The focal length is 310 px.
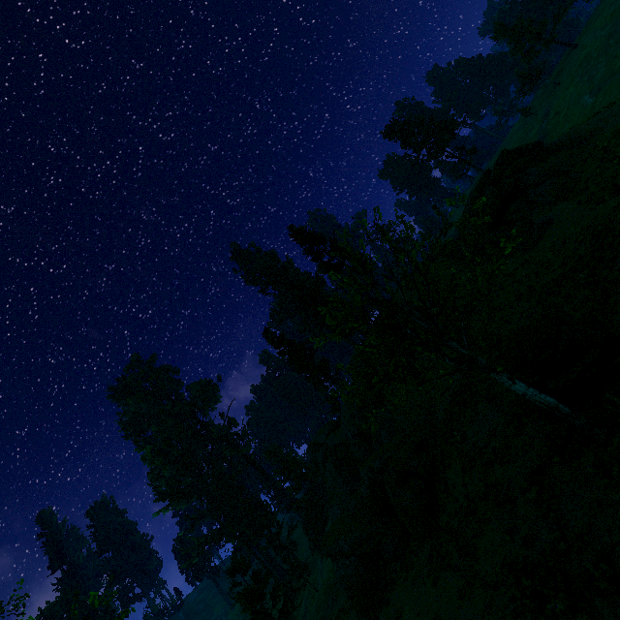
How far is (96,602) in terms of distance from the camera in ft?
42.5

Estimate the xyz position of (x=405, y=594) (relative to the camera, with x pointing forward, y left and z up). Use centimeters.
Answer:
(1808, -556, -1658)

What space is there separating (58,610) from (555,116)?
462ft

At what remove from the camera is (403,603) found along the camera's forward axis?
17.7 m

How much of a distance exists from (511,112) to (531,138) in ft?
125

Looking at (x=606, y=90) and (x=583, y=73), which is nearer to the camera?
(x=606, y=90)

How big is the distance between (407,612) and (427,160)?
185 feet

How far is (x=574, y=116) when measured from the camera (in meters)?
39.5

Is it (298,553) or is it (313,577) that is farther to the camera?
(298,553)

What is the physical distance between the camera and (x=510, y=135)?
219ft

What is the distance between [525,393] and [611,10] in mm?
60667

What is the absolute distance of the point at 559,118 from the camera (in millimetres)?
43750

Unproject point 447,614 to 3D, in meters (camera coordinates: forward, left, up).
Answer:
(12.84, -5.68, -12.62)

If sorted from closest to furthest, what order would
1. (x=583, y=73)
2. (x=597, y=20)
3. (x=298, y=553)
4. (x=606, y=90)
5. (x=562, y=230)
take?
(x=562, y=230) < (x=606, y=90) < (x=583, y=73) < (x=597, y=20) < (x=298, y=553)

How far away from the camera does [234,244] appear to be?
69.9m

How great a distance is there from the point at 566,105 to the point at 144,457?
334 ft

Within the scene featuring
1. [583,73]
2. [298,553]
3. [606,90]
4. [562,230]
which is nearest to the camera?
[562,230]

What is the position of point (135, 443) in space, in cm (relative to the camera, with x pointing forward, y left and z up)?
(7588, 4280, -3260)

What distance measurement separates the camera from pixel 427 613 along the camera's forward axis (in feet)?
47.5

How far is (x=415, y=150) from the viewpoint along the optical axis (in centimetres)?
5325

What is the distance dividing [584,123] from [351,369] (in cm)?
3105

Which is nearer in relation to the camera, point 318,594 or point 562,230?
point 562,230

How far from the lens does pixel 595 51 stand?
129ft
